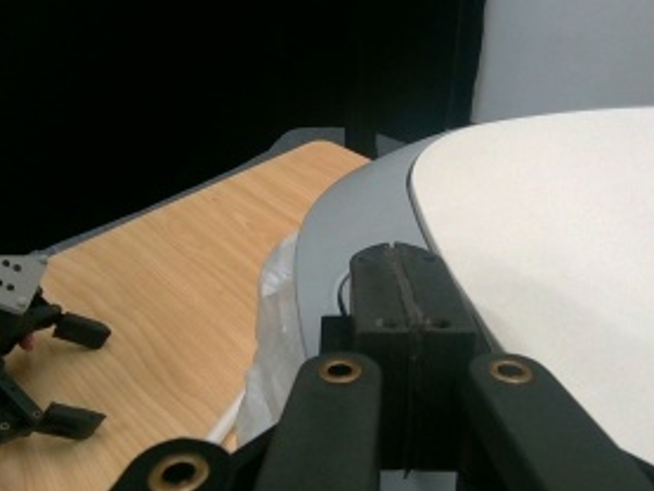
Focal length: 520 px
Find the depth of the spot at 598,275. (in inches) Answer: Somewhere near 4.9 inches.
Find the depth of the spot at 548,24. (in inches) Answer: Somewhere near 63.0 inches.
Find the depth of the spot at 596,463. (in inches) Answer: Somewhere near 2.1 inches.
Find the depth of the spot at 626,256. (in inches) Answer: Somewhere near 5.0 inches.
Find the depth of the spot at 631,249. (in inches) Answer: Somewhere near 5.1 inches.
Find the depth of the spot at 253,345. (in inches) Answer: Somewhere near 17.3 inches.
